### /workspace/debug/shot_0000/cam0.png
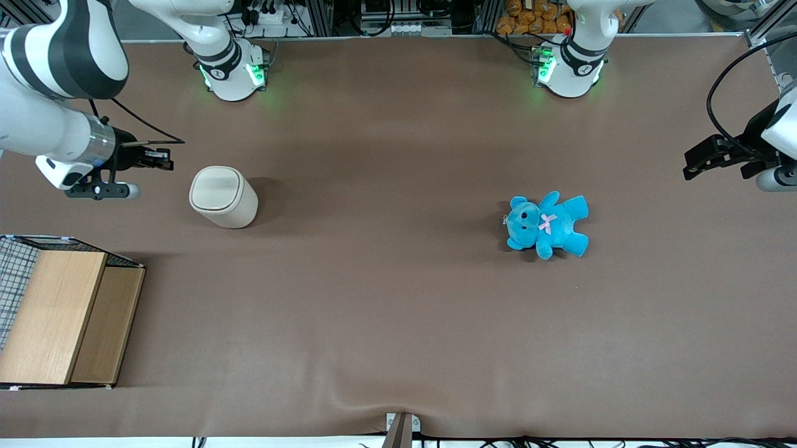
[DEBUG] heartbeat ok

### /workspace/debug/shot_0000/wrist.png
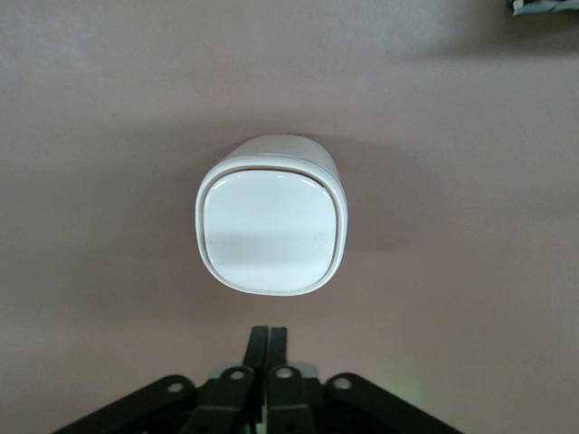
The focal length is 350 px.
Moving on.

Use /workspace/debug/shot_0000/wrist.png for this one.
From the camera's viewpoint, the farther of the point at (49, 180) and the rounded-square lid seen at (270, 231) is the point at (49, 180).
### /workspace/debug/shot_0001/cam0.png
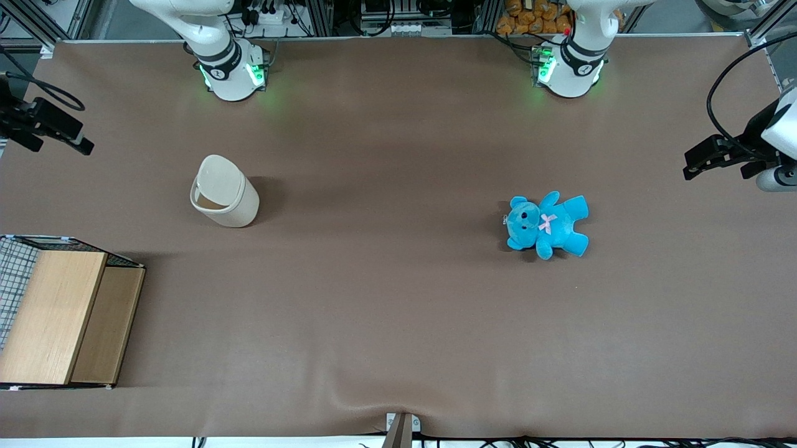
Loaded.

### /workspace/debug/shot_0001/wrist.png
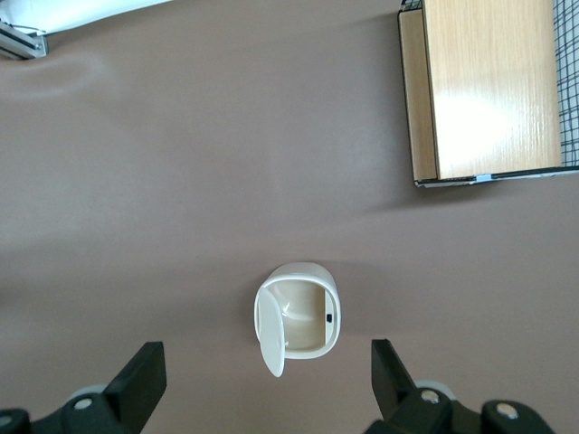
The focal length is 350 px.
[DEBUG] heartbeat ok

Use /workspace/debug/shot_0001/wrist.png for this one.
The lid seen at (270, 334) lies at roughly 53.9cm from the camera.
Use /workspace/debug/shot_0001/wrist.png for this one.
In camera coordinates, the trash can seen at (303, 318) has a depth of 64.9cm.
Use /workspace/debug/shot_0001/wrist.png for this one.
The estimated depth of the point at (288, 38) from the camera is 64.2cm.
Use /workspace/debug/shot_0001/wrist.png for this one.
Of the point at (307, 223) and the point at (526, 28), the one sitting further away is the point at (307, 223).
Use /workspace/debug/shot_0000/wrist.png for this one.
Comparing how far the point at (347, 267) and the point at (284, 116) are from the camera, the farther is the point at (347, 267).
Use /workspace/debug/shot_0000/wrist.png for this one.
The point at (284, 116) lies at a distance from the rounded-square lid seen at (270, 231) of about 15.8cm.
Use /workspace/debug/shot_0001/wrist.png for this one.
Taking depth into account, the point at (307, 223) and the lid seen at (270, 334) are 21.8cm apart.
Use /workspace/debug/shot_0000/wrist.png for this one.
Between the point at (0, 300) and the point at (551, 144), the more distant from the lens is the point at (0, 300).
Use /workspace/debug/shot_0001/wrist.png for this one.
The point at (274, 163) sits 66.0cm from the camera.
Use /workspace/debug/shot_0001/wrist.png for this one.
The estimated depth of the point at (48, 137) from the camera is 70.7cm.
